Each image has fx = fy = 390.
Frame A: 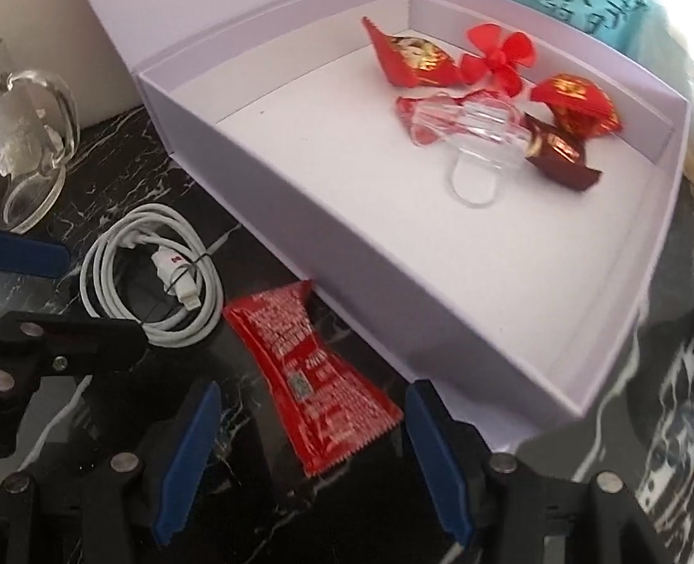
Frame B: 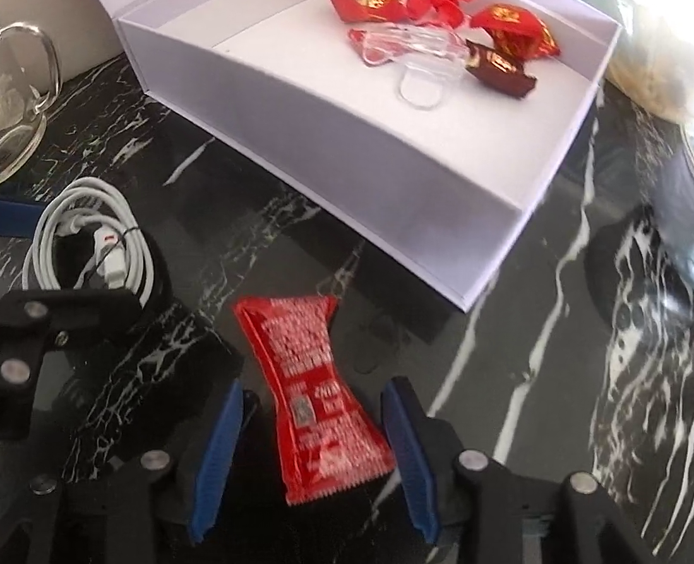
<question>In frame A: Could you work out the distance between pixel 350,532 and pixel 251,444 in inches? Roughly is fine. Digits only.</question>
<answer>2</answer>
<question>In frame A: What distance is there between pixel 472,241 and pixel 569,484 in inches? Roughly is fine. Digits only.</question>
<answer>4</answer>
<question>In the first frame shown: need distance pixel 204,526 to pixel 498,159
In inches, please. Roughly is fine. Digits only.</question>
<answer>8</answer>
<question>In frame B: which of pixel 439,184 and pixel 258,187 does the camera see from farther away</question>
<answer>pixel 258,187</answer>
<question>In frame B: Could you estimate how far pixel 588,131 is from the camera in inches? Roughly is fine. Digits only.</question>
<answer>8</answer>
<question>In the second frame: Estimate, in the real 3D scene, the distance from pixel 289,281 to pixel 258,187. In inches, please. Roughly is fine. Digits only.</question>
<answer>2</answer>
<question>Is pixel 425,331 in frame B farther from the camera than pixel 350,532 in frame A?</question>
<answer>Yes.</answer>
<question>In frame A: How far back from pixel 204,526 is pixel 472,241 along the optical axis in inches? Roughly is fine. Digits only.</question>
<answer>2</answer>
